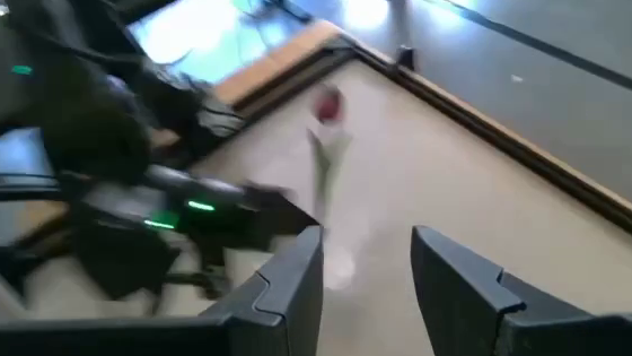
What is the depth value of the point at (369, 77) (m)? 0.732 m
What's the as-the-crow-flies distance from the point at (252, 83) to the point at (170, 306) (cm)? 46.6 cm
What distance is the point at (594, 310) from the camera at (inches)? 16.1 in
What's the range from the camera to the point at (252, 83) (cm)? 78.8 cm
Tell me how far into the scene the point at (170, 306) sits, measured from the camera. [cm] 54.4 cm
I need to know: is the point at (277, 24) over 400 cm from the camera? No
